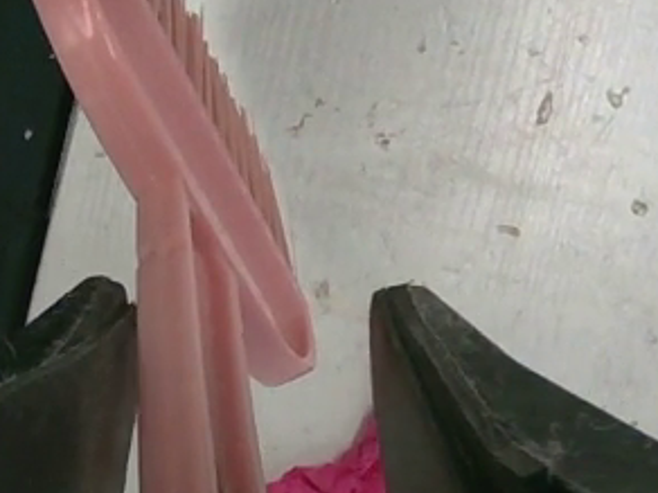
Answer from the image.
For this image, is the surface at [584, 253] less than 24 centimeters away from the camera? no
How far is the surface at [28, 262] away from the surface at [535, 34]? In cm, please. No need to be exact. 19
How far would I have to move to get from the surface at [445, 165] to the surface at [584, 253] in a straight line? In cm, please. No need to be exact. 5
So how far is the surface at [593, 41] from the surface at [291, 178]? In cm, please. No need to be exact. 11
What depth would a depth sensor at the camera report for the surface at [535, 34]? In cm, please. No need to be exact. 33
